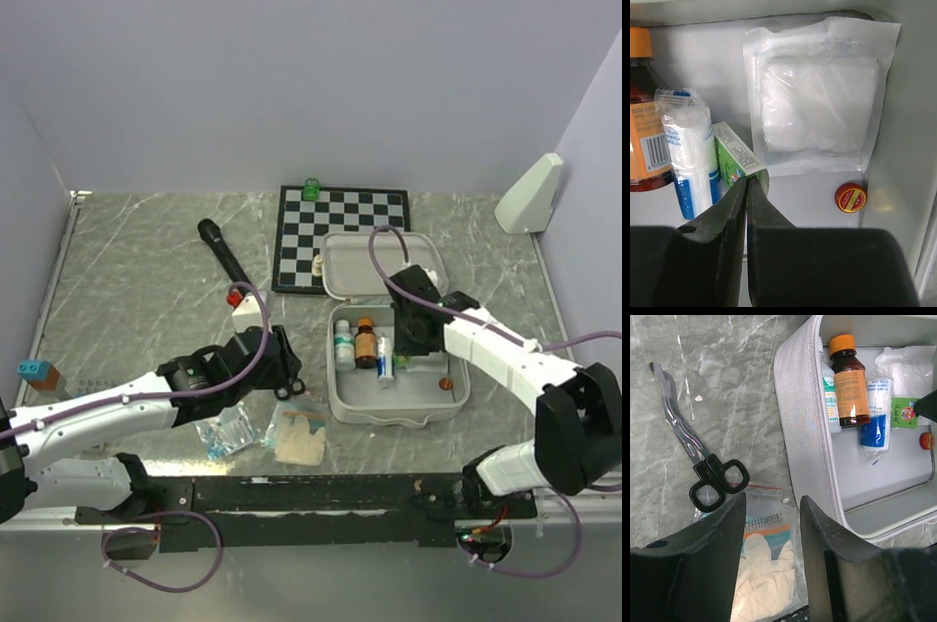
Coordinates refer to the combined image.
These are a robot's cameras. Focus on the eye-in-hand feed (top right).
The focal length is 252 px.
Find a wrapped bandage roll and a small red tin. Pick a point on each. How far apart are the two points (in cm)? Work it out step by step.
Wrapped bandage roll: pixel (691, 153), depth ≈ 15.8 cm
Small red tin: pixel (850, 197), depth ≈ 20.6 cm
Offset in the image plane ≈ 12.3 cm
Depth offset = 20.6 − 15.8 = 4.8 cm
Straight-line distance = √(offset in the image plane² + depth offset²) = √(12.3² + 4.8²) = 13.2 cm
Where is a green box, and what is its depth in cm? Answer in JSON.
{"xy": [734, 153], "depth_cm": 15.2}
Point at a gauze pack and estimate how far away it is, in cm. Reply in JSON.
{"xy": [819, 96], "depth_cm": 15.9}
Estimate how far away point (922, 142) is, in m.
0.133
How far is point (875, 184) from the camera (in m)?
0.193
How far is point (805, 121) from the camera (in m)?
0.167
